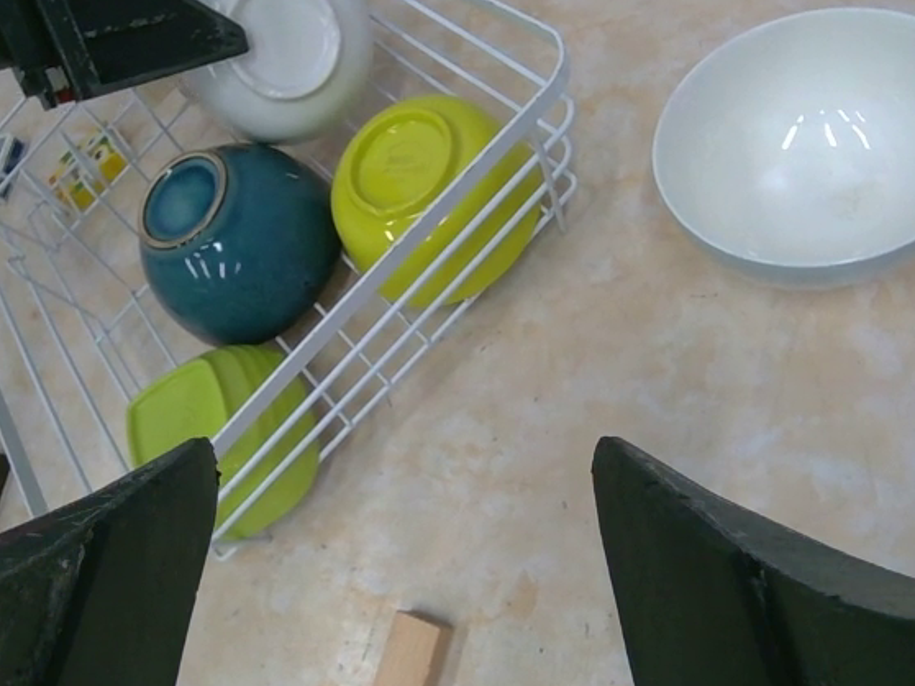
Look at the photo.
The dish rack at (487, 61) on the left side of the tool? no
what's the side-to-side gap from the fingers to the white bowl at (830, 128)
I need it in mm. For the white bowl at (830, 128): 182 millimetres right.
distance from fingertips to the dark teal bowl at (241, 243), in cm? approx 24.8 centimetres
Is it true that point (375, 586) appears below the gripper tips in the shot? Yes.
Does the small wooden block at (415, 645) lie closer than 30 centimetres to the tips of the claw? yes
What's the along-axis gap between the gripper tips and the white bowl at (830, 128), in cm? About 19.2 centimetres along the axis.
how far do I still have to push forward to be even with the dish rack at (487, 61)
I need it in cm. About 34.6 centimetres.
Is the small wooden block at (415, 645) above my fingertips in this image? No.
